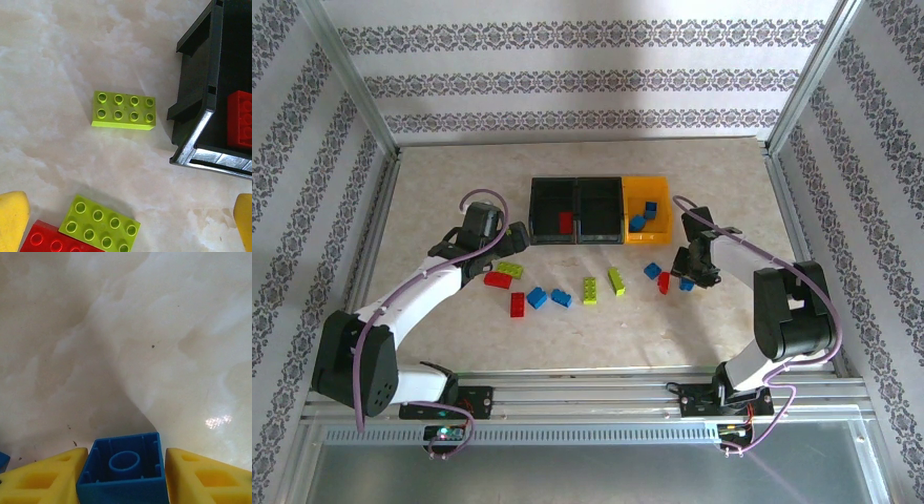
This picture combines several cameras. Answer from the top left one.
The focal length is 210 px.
Given the gripper's current pointing direction, how far ahead of the fingertips is the red lego located at <245, 120> (meters)? Answer in JSON.
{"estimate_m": 0.15}
How far sideways, vertically and forward or back is the lime lego located at <99, 226> from the tool tip (meters)? Answer in JSON. Count right and down and forward as positive.
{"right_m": -0.03, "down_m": 0.08, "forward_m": 0.05}
L/R offset to the red lego located at <245, 120> from the tips (meters)? Answer in JSON. Positive means right.
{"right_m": 0.13}
